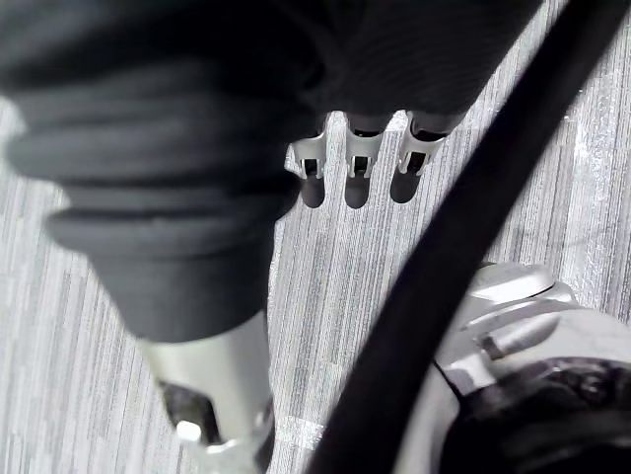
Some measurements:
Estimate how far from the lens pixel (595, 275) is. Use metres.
Around 0.466 m
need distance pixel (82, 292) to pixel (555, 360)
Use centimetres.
Around 100.0 cm
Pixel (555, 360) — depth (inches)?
Around 5.3 in
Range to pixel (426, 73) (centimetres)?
Around 7.5 cm
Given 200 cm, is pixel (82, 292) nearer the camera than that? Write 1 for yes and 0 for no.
1
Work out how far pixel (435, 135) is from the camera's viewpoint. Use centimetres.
Around 12.4 cm
